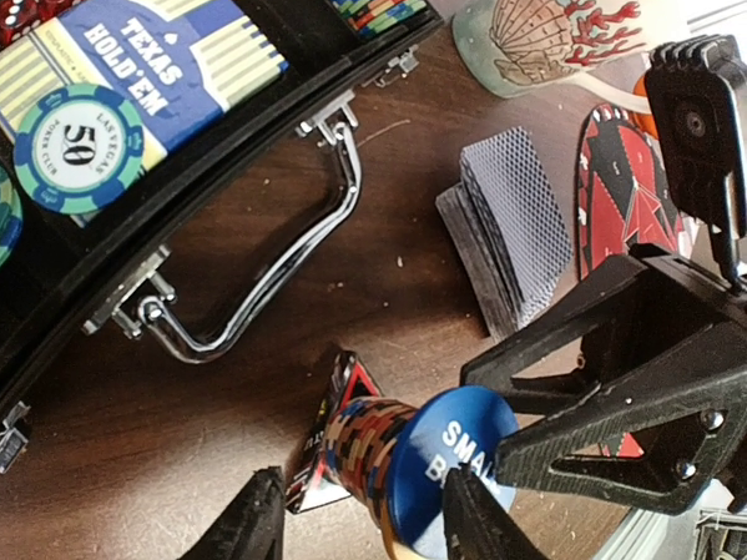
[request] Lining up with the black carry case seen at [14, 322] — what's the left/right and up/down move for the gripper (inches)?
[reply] left: 3.7, up: 1.5
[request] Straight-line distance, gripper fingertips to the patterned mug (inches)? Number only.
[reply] 9.5
